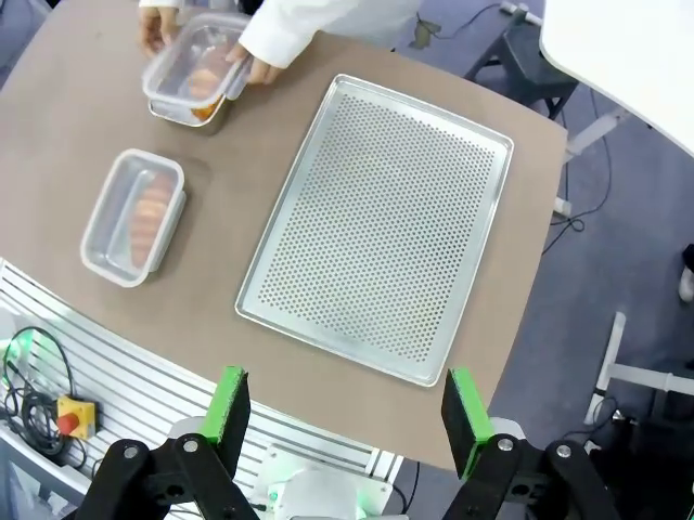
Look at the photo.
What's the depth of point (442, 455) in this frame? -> 53.3 cm
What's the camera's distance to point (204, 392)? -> 67.3 cm
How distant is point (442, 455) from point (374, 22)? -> 75.4 cm
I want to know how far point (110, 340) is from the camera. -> 67.9 cm
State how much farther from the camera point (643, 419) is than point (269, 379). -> 83.6 cm
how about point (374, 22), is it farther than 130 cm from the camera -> No
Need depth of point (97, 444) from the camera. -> 65.2 cm
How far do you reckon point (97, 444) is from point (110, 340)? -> 23.7 cm
